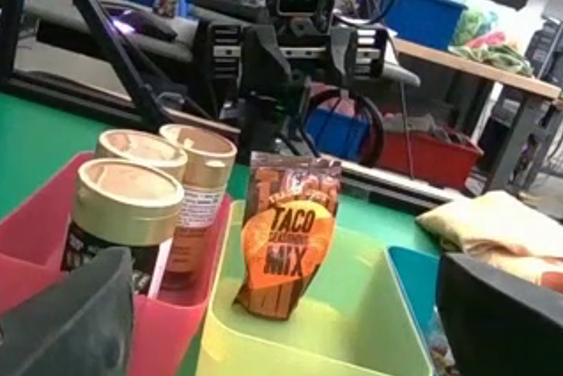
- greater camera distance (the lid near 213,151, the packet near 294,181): the lid
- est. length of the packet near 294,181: 11cm
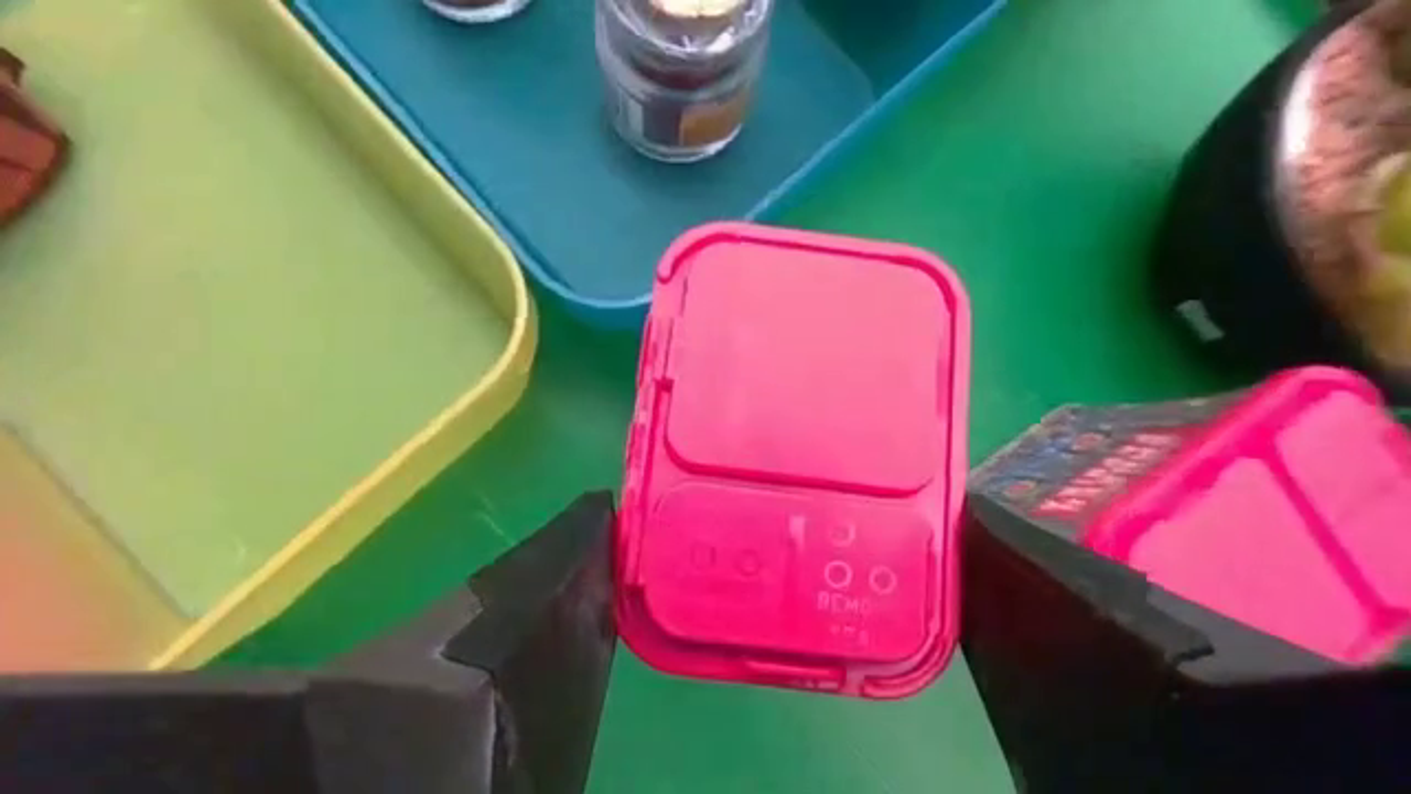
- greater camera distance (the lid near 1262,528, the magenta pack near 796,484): the lid
